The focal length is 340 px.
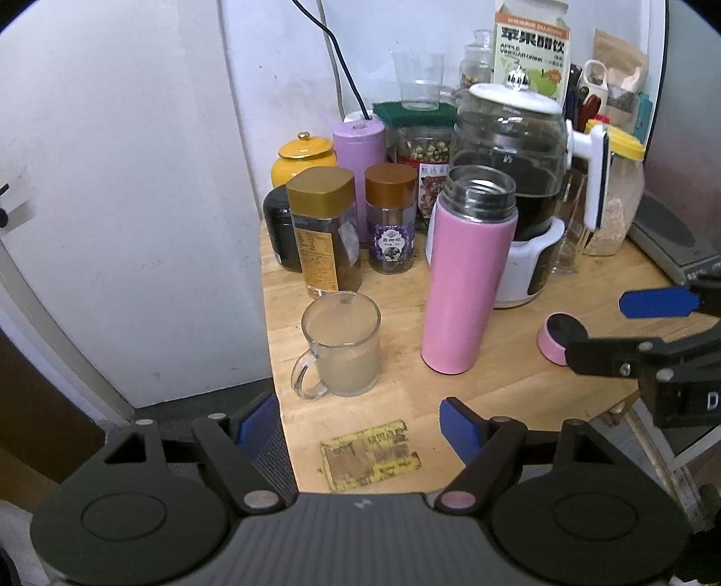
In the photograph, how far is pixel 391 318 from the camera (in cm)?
40.1

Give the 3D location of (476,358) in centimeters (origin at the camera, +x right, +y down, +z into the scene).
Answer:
(12.4, 4.0, 34.4)

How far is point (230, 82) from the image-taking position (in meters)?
0.40

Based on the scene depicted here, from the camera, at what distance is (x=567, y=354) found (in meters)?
0.14

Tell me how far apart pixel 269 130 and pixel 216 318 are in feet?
1.63

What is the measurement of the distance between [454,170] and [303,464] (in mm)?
279

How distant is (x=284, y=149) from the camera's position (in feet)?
1.52

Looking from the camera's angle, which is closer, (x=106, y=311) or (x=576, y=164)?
(x=576, y=164)

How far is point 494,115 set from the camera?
260mm

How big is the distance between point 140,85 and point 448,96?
0.51 m

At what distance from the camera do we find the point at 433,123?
379 millimetres

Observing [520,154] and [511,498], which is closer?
[511,498]

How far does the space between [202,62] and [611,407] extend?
727 millimetres

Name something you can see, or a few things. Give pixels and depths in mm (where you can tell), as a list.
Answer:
- glass mug (340, 346)
- yellow pot (304, 159): 454 mm
- wooden table (586, 289): 422 mm
- worn sticker (371, 455): 292 mm
- pink thermos bottle (464, 279): 249 mm
- lilac tumbler (361, 153): 379 mm

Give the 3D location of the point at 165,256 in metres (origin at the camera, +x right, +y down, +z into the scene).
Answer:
(-0.423, -0.138, 0.636)

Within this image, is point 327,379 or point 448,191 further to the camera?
point 327,379

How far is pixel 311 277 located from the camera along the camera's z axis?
1.313 feet

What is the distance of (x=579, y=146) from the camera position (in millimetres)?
261
